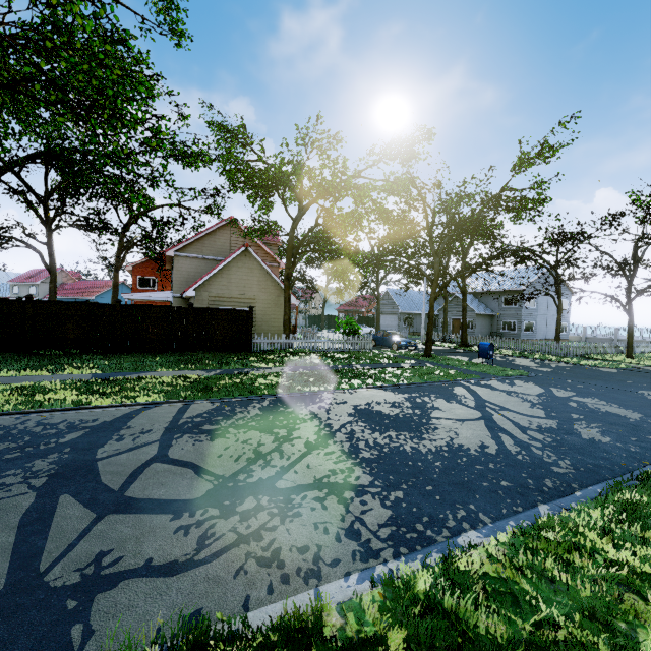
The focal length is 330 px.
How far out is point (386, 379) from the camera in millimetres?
12312

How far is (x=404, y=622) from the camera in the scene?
2.49m

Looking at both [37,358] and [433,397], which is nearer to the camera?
[433,397]

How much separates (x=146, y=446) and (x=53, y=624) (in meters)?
3.40

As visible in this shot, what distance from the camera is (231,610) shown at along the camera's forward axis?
8.68ft

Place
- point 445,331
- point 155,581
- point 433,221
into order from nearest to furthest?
point 155,581, point 433,221, point 445,331

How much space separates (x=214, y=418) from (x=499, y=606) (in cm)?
609

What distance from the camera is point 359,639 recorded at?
2361 millimetres

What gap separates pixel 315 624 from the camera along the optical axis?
2549 millimetres

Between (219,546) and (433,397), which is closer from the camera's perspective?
(219,546)

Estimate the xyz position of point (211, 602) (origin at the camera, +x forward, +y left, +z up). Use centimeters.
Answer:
(270, 95, -230)

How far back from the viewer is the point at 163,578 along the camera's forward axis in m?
2.91

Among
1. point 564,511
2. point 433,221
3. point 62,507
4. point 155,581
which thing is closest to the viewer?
point 155,581

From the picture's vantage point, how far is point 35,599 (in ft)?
8.68

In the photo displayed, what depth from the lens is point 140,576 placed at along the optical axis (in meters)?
2.92

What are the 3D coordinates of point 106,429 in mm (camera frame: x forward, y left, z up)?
(6387, 4301, -2046)

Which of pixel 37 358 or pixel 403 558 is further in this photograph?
pixel 37 358

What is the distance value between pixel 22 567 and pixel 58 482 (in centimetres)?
166

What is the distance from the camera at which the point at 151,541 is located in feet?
11.0

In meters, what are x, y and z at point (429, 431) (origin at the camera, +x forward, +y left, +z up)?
(7.00, -2.24, -2.29)

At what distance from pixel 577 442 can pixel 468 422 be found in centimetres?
207

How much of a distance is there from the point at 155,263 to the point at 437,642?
136ft

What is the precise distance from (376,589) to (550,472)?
403 cm
